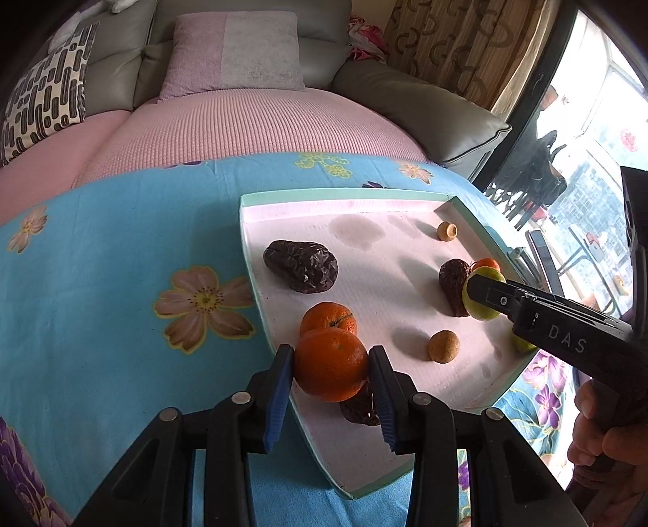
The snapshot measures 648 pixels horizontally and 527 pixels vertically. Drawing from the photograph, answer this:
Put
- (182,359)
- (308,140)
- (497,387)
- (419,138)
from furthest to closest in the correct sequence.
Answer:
(419,138)
(308,140)
(497,387)
(182,359)

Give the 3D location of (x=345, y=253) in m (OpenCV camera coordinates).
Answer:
(0.016, -0.029, 0.223)

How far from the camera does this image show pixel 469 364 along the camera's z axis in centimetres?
18.9

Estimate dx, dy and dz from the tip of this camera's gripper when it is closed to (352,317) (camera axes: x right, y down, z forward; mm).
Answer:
(15, -15, 25)

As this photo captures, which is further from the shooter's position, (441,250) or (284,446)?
(441,250)

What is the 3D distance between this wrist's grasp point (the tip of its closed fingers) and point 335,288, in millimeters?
76

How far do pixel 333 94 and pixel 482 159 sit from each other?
503 mm

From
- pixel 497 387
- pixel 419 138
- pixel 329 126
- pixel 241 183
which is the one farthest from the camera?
pixel 419 138

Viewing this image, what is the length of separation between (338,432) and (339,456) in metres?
0.016

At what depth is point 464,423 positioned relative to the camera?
2.63 inches

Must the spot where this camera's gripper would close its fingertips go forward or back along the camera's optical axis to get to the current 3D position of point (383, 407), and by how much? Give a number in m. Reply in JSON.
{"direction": "back", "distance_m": 0.045}

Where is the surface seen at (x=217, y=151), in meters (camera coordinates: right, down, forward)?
(-0.166, -0.201, 0.306)

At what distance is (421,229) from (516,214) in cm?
123.9

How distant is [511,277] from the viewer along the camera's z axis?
25.6 centimetres

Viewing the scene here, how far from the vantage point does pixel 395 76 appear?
0.579 metres

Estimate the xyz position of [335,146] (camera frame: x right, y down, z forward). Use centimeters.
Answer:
(1.2, -24.2, 38.4)

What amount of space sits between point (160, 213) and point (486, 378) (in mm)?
352

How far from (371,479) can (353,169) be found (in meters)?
0.352

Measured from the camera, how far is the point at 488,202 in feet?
1.377

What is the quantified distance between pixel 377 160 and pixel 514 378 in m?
0.362

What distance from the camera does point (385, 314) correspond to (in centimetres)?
19.6

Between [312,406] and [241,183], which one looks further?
[241,183]

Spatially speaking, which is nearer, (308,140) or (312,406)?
(312,406)

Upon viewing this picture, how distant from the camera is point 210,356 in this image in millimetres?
146

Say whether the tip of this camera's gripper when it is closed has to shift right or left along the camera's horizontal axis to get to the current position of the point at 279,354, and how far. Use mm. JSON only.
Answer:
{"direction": "left", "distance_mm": 22}

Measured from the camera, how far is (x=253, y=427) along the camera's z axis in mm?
68

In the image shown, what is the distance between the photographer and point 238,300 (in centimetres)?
17.6
